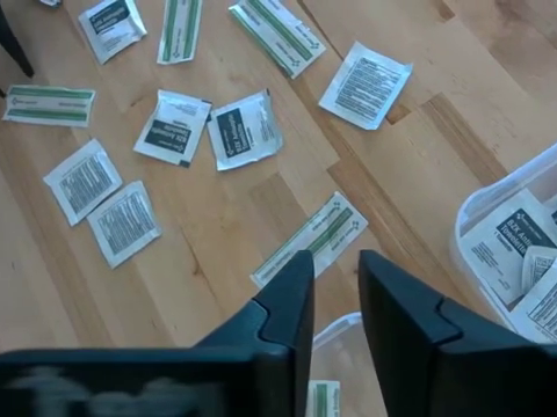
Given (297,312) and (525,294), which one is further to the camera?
(525,294)

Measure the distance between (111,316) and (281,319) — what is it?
0.900 feet

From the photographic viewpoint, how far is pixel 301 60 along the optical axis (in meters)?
0.293

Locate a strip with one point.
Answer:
(312, 242)

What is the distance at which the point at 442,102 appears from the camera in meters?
0.260

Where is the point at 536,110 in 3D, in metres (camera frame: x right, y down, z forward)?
(0.176, -0.067, 0.243)

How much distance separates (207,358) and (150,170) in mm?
298

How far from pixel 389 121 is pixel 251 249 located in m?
0.137

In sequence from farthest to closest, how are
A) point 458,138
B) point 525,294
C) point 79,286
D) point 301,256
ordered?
1. point 79,286
2. point 458,138
3. point 525,294
4. point 301,256

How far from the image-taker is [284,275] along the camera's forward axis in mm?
88

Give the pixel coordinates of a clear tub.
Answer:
[519, 187]

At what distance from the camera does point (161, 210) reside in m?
0.304

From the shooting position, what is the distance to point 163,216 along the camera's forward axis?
11.94 inches

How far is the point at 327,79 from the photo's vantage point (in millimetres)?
285

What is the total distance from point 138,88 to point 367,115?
0.640 feet

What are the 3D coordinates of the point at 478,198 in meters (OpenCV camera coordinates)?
(0.133, -0.007, 0.241)

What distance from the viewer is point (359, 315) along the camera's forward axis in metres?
0.252

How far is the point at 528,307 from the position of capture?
21.7 centimetres

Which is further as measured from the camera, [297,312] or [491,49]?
[491,49]
